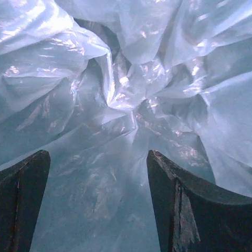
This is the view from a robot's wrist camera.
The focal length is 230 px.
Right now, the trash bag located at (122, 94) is 5.5 centimeters from the gripper tips.
